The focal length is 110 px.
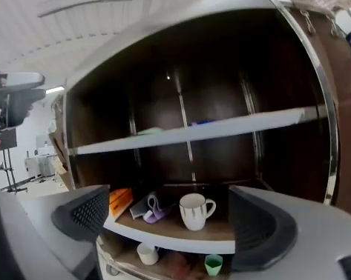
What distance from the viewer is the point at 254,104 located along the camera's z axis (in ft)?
1.578

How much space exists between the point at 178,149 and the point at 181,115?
7.70 inches

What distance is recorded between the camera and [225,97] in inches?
21.06

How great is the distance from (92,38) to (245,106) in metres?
2.735

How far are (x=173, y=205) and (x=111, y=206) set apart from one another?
244mm

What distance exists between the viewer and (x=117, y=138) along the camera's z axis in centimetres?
59.5

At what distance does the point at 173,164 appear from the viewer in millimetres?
678

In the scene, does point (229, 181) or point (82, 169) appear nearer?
point (82, 169)

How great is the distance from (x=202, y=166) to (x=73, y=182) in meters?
0.614

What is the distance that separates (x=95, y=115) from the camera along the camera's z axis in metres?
0.459

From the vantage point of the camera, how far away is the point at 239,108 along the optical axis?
1.706 ft

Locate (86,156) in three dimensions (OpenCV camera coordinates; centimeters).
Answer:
(-37.1, 7.7, 39.3)

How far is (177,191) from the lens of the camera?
582 mm

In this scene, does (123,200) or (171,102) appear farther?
(171,102)

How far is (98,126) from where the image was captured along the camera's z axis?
1.566ft

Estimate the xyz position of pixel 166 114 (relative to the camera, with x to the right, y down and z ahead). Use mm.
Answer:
(-52, -152, 649)
